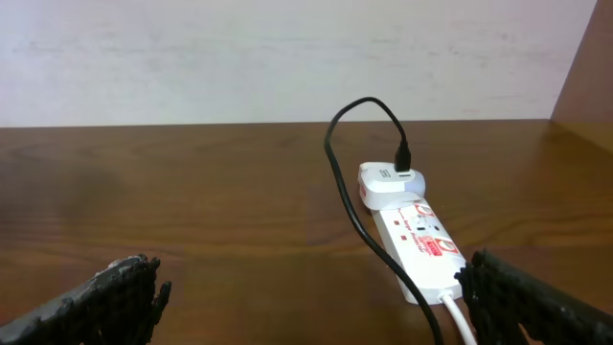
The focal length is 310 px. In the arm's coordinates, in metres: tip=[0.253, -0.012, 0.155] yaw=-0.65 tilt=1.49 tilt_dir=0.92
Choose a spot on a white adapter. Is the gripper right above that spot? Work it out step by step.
White adapter: pixel (420, 245)
Going straight down, the gripper lands: below the image
Offset right in the image ~ 0.109 m
Offset up in the image ~ 0.158 m
Image right, in the arm's axes = (cos(yaw), sin(yaw)) = (cos(-0.65), sin(-0.65)) = (0.796, -0.605)
Image up, in the arm's axes = (-sin(yaw), cos(yaw)) = (0.605, 0.796)
Move = offset right * image right + offset up * image up = 0.109 * (0.796, -0.605) + 0.158 * (0.605, 0.796) = (0.182, 0.060) m
New position = tip + move = (0.253, -0.012) + (0.182, 0.060) = (0.435, 0.048) m
Length of the move = sqrt(0.182**2 + 0.060**2) = 0.192 m
Lined up (within 0.02 m)? 0.192 >= 0.02, so no
